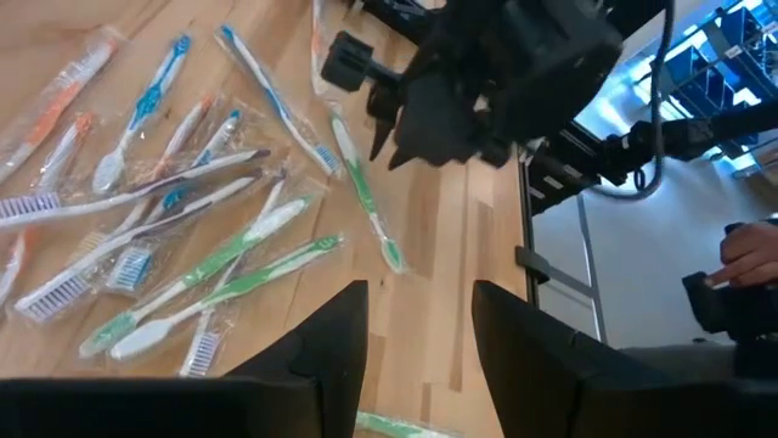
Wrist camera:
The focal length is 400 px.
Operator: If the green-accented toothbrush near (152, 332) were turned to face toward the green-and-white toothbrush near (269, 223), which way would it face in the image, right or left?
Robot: Right
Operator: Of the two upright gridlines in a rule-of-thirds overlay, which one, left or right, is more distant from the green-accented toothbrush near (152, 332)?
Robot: Right
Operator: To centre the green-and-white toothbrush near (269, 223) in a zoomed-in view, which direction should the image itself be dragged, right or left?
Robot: Right
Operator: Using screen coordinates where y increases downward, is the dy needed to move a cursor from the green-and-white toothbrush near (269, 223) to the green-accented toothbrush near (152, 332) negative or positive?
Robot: Positive
